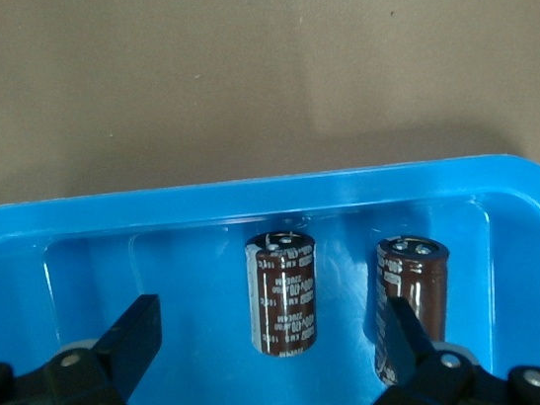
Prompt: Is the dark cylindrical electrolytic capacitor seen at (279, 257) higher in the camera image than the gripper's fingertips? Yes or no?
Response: Yes.

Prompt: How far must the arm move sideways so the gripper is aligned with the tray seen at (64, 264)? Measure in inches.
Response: 4.1 inches left.

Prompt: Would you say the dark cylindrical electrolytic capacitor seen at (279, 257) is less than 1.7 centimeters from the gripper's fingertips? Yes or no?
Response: No.

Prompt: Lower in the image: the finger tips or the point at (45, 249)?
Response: The finger tips.

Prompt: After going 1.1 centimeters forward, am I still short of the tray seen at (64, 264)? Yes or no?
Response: Yes.

